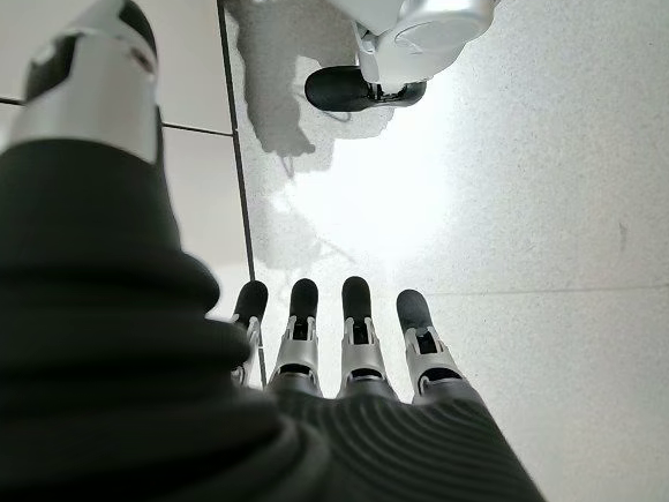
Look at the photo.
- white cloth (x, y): White cloth not visible.
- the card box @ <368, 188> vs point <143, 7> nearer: Not in this picture.
